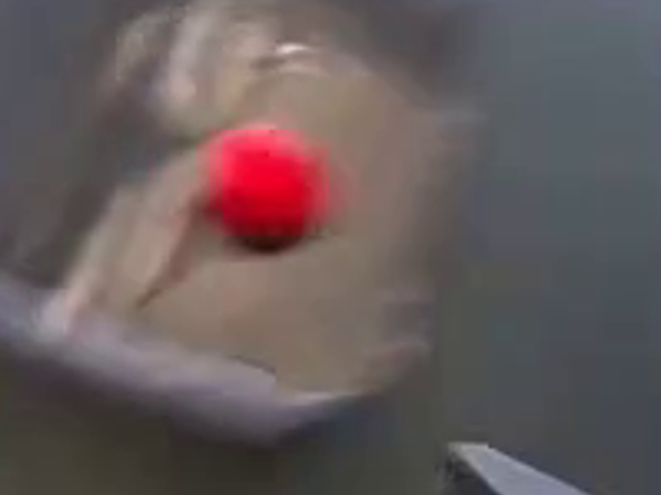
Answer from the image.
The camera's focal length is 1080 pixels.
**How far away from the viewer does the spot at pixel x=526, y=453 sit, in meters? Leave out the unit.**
0.334

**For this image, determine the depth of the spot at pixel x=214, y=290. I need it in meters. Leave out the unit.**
0.338

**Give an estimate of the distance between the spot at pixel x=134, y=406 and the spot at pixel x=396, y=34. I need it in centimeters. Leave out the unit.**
15.6

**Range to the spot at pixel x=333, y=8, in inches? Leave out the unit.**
15.1

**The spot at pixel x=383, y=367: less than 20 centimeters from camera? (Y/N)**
N.

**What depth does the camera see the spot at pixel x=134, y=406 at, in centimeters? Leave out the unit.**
32.1

